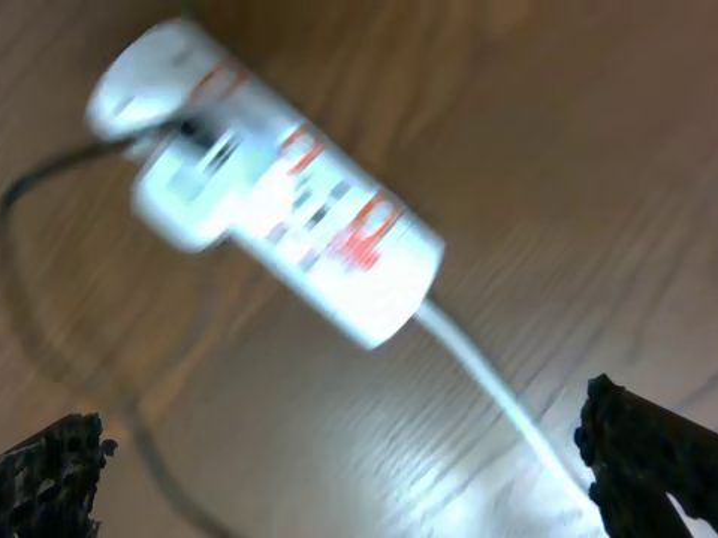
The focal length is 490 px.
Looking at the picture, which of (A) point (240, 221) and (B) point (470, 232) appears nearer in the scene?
(A) point (240, 221)

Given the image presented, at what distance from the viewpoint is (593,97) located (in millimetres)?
276

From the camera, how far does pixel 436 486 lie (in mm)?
298

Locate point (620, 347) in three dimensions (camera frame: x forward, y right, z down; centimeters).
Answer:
(28.9, 14.9, 4.5)

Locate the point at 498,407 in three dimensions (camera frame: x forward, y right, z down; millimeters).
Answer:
(293, 81, 81)

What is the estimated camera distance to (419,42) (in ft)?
0.894

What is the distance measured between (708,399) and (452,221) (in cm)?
17.8

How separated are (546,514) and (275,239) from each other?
23.0 cm

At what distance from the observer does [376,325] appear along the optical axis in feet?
0.859

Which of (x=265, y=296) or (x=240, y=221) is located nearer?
(x=240, y=221)

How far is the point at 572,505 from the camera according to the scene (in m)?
0.298

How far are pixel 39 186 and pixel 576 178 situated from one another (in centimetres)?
31.7

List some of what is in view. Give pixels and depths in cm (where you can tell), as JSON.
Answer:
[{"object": "charger", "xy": [187, 192], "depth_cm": 22.3}, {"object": "socket", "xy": [280, 209], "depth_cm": 25.4}, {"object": "white cord", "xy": [489, 380]}]

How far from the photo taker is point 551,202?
28.2cm

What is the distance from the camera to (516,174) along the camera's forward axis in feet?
0.919

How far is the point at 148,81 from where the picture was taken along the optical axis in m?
0.217

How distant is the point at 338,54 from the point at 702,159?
0.208 metres
